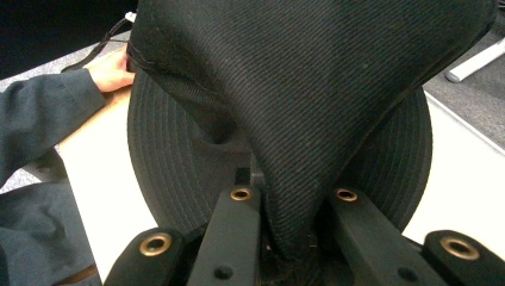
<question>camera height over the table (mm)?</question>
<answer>403mm</answer>
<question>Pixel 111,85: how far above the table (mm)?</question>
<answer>52mm</answer>
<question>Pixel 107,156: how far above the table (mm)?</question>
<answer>0mm</answer>
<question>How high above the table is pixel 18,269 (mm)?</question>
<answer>31mm</answer>
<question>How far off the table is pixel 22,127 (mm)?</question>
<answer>68mm</answer>
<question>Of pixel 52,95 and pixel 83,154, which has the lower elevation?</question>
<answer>pixel 83,154</answer>
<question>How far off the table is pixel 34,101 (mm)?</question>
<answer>82mm</answer>
